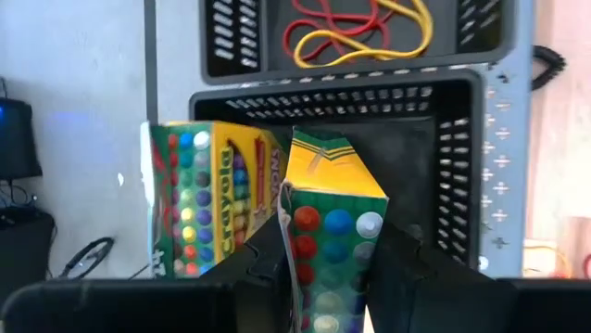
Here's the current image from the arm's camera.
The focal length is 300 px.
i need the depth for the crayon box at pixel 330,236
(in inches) 3.1in or so.
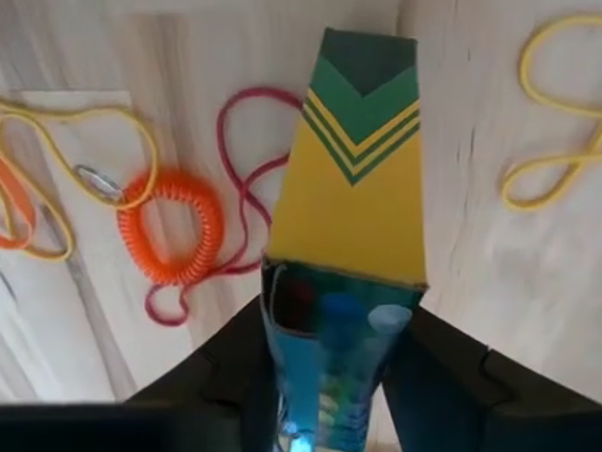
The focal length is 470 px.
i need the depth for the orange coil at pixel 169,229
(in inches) 8.1in or so.
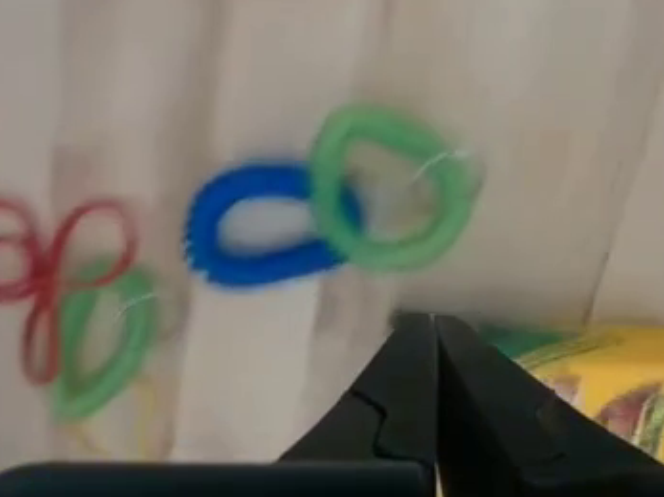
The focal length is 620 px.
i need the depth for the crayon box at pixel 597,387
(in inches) 7.4in or so.
